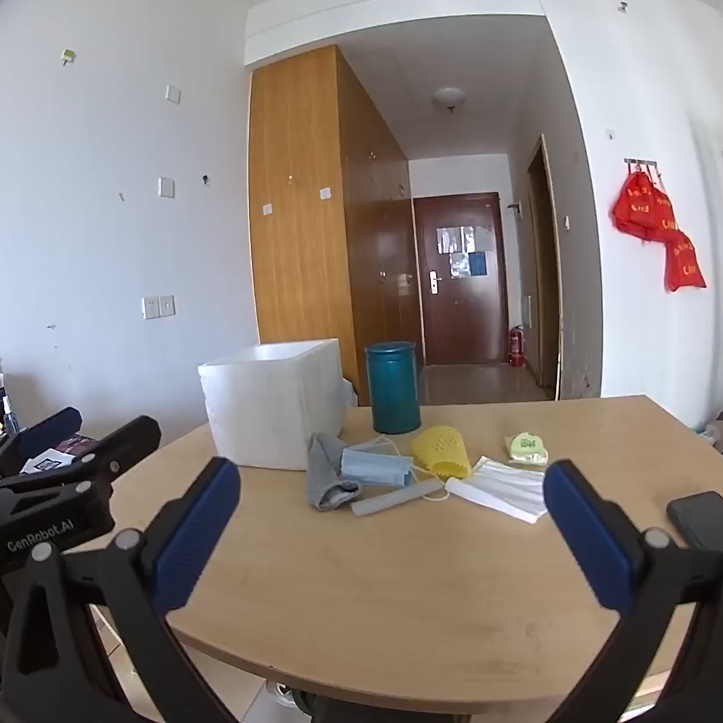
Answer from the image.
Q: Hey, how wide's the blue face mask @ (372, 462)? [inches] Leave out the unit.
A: 3.4
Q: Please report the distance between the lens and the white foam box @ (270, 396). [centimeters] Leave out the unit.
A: 47.1
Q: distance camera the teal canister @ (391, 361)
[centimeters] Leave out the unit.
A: 58.7
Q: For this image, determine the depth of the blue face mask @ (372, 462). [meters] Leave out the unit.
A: 0.421
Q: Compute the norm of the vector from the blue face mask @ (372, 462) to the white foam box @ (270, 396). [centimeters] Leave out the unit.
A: 16.6
